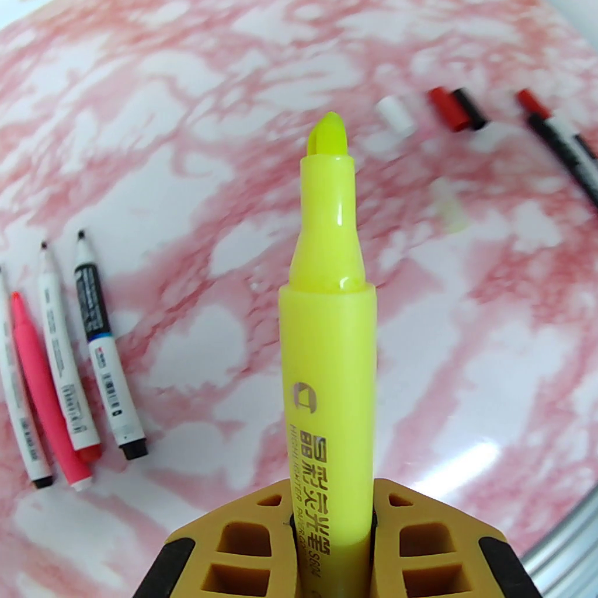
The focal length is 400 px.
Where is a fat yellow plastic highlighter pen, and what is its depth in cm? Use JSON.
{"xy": [328, 302], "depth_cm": 5.3}
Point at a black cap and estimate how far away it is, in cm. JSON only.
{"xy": [136, 449], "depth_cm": 16.8}
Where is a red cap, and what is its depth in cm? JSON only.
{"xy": [445, 103], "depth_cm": 26.6}
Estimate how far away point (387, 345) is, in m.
0.219
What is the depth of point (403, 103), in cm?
27.3
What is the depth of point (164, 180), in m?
0.221
